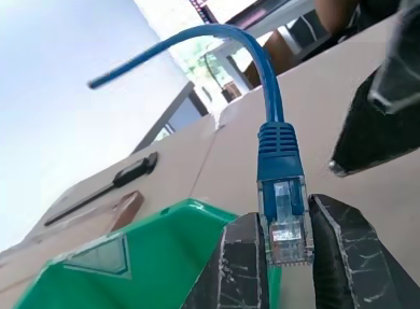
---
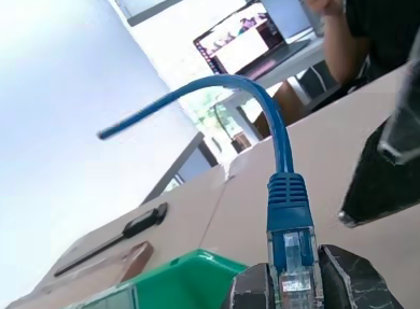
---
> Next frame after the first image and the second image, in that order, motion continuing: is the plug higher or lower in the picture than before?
lower
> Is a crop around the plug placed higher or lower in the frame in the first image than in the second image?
higher
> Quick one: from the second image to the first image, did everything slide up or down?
up
